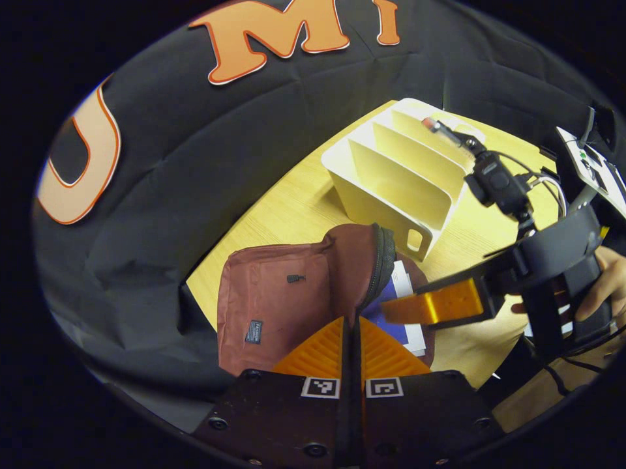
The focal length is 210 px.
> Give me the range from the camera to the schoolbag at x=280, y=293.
33.9 centimetres.
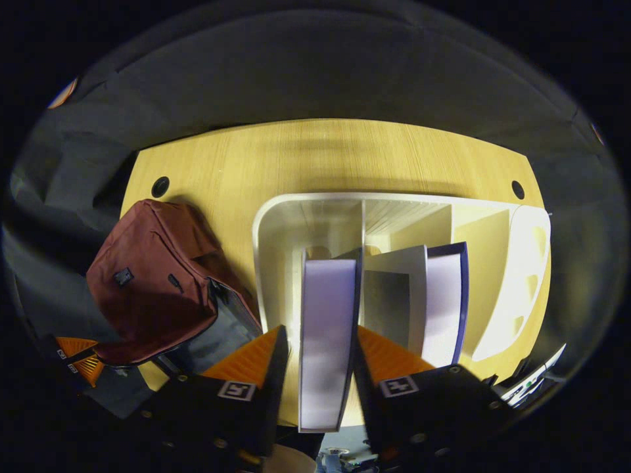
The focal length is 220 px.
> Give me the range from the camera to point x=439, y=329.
9.5 centimetres.
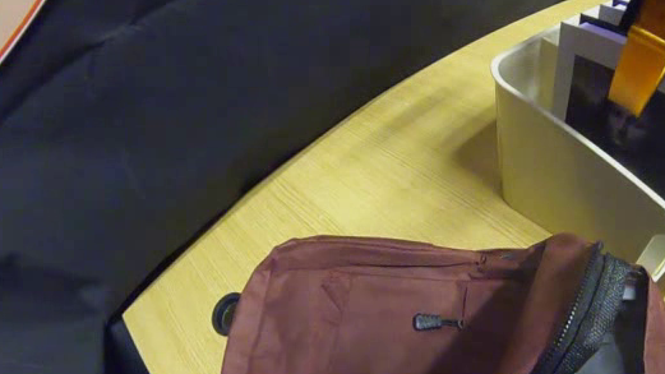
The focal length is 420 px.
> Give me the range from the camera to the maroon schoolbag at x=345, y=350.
27.2 centimetres.
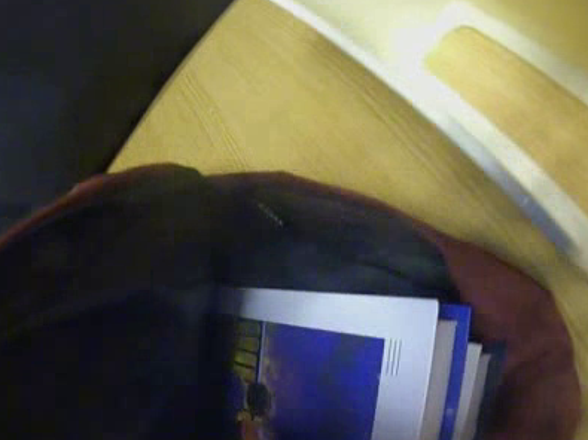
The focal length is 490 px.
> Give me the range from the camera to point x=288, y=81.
40.4 centimetres.
